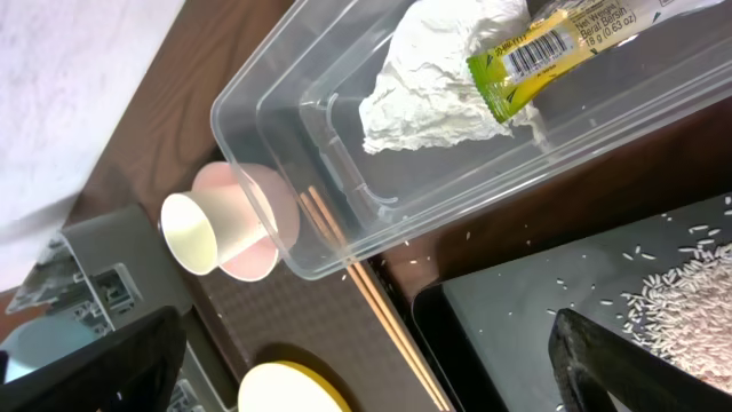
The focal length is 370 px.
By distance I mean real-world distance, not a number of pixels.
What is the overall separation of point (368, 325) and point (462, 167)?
0.607ft

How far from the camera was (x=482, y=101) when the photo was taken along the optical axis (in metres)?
0.234

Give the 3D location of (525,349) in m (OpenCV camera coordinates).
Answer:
(0.126, 0.112, 0.285)

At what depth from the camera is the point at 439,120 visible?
0.251 m

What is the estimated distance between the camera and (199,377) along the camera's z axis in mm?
499

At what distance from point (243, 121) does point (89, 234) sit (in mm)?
367

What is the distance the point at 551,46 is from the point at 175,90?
15.44 inches

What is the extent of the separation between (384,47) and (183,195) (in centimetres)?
20.1

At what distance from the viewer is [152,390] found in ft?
0.272

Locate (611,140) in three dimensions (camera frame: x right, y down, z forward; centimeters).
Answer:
(14.5, -3.7, 21.5)

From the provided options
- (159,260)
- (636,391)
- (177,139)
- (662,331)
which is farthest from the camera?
(159,260)

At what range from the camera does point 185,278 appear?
20.58 inches

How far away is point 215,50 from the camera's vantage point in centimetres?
37.2

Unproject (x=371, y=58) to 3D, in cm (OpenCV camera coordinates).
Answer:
(0.7, -10.9, 28.0)

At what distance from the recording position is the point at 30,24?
31.2 cm

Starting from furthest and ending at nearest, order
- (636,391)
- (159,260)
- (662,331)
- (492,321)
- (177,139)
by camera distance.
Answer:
1. (159,260)
2. (177,139)
3. (492,321)
4. (662,331)
5. (636,391)

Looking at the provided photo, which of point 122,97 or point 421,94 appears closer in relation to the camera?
point 421,94

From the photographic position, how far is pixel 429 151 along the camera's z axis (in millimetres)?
276

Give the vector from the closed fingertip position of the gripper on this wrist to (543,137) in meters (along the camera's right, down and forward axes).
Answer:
(0.111, -0.075, 0.131)

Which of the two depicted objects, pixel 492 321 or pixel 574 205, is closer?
pixel 574 205

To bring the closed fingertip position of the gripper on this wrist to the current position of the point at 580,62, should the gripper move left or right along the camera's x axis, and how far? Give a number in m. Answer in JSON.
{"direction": "right", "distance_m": 0.113}

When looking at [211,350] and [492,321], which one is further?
[211,350]

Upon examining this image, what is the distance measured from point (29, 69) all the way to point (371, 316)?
1.320ft

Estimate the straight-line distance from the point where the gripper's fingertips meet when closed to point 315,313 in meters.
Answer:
0.318

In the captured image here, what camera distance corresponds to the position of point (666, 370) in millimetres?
65

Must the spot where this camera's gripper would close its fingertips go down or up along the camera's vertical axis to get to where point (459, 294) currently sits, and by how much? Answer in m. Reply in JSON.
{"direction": "down", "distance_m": 0.039}

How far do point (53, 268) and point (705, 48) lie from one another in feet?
2.501
